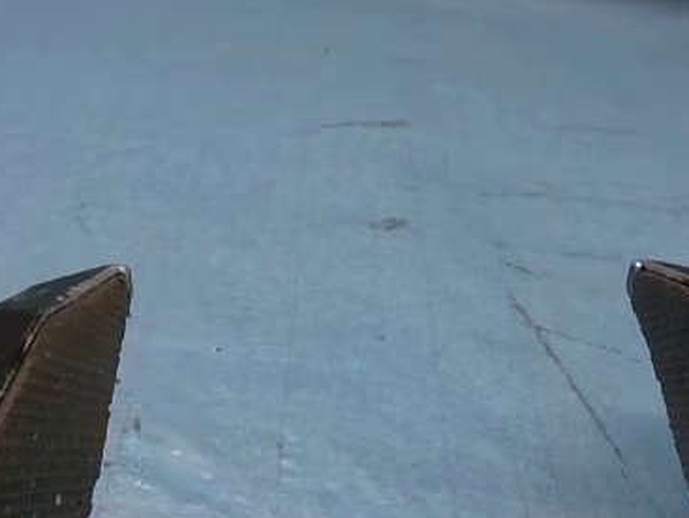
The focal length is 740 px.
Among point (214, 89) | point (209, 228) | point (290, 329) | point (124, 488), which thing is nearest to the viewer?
point (124, 488)

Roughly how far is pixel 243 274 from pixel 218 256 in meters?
0.011

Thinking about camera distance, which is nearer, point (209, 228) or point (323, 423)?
point (323, 423)

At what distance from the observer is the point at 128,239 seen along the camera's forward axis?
8.72 inches

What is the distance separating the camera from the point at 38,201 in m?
0.229

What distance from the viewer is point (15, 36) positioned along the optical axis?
0.312 metres

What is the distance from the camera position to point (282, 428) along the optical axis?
17.8cm

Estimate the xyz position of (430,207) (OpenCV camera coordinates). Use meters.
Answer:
(0.030, -0.018, 0.259)

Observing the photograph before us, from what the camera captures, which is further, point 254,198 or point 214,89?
point 214,89

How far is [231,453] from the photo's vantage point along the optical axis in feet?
0.559

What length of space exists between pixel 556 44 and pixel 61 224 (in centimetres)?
29.2

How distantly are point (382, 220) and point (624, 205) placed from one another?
10.0 cm

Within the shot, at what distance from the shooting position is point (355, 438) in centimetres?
17.9

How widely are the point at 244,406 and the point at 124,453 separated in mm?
30

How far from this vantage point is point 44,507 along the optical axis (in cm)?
7.5

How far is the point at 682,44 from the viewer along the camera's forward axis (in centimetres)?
43.7

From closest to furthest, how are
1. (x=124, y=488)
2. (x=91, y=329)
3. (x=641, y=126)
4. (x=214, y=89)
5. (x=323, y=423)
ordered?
(x=91, y=329) → (x=124, y=488) → (x=323, y=423) → (x=214, y=89) → (x=641, y=126)

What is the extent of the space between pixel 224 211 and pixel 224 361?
6.5 centimetres

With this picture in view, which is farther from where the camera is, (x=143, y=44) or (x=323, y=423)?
(x=143, y=44)

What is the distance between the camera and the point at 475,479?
17.6 cm

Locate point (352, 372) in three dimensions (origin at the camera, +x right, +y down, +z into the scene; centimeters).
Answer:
(0.2, 3.0, 19.5)

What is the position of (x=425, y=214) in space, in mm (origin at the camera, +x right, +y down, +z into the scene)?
(27, -15, 255)

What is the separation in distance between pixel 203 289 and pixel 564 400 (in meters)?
0.104
